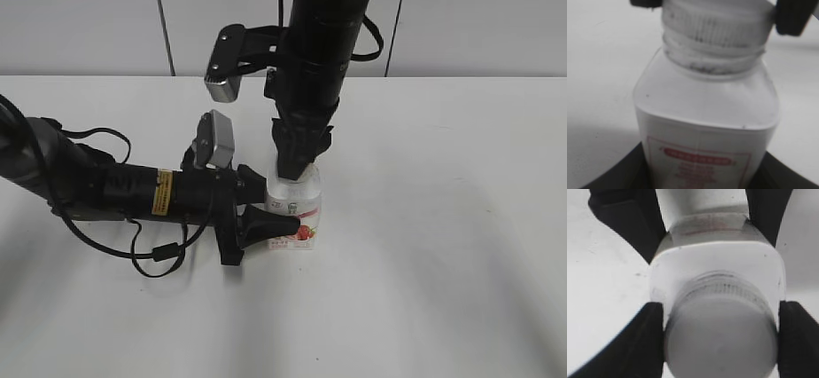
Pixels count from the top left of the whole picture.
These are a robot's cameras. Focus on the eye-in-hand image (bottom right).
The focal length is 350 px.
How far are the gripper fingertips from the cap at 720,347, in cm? 1.0 cm.
